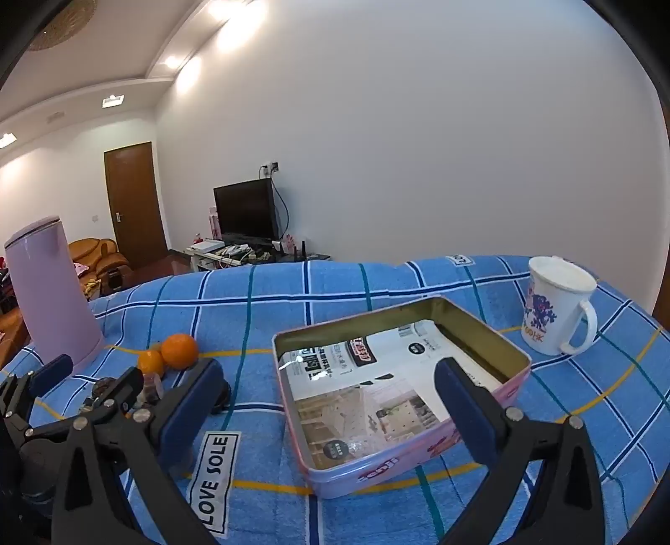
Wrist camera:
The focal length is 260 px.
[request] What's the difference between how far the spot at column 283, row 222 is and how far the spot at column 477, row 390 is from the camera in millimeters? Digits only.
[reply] 1727
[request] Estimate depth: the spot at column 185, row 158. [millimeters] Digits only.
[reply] 2547
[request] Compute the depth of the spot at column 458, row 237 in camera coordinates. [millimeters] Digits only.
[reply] 1088
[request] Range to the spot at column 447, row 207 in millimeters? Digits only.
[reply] 1070
